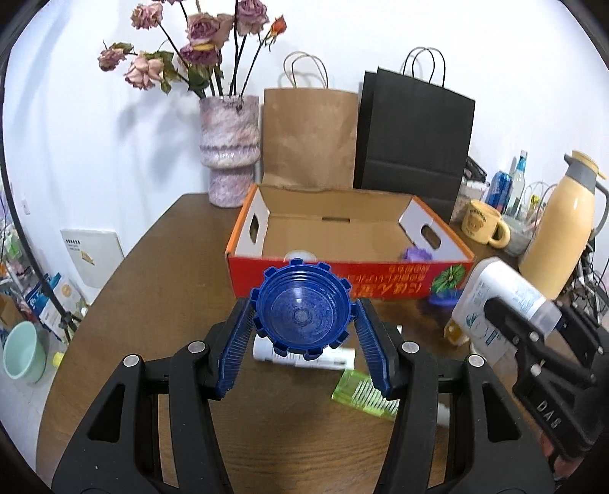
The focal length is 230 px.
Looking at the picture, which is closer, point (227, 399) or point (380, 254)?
point (227, 399)

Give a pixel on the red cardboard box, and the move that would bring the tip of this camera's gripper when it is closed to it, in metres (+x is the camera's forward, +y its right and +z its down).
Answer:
(388, 285), offset (0.140, 0.105, 0.021)

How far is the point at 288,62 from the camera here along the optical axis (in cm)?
41.2

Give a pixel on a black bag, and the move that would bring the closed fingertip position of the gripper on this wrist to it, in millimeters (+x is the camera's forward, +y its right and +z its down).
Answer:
(413, 133), offset (276, 227, -255)

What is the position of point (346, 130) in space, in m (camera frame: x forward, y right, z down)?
(0.450, 0.091, -0.232)

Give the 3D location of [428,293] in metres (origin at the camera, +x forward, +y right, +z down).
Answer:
(0.289, 0.176, 0.074)

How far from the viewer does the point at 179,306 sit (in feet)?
0.836

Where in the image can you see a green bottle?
[362, 391]

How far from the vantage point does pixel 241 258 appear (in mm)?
238

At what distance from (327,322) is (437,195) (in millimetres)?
491

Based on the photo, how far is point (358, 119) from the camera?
1.512 ft

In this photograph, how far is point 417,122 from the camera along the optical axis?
0.394 meters

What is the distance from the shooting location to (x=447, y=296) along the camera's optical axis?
0.254m

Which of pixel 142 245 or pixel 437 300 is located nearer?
pixel 437 300

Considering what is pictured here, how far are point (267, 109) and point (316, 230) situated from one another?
0.933 ft

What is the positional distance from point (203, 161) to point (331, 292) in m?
0.416

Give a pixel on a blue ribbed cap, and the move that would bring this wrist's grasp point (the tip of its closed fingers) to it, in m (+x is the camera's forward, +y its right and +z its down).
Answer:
(303, 310), offset (-0.013, 0.000, 0.001)

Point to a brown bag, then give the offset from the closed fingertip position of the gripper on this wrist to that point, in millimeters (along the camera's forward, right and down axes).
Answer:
(310, 137), offset (326, 17, -251)

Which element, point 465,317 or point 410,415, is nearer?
point 410,415

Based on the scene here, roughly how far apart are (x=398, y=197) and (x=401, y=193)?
0.036ft

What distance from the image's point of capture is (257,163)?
539 millimetres

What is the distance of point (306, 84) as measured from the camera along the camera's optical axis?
44.6 cm
